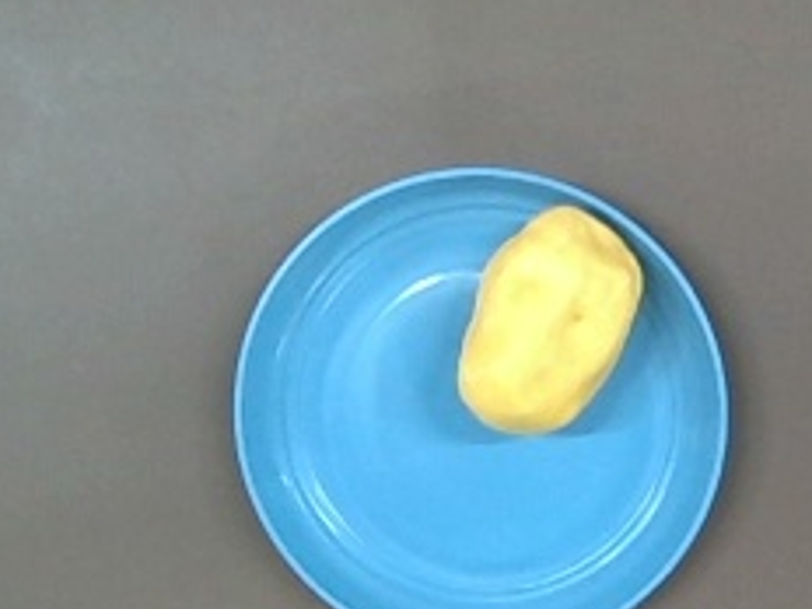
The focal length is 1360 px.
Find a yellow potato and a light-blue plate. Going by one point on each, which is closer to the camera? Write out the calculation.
Yellow potato: pixel (551, 316), depth ≈ 51.1 cm
Light-blue plate: pixel (390, 495), depth ≈ 56.7 cm
Depths: 51.1 < 56.7
Closer to the camera: yellow potato
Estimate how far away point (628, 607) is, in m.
0.56
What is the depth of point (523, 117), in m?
0.55
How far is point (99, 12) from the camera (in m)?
0.55
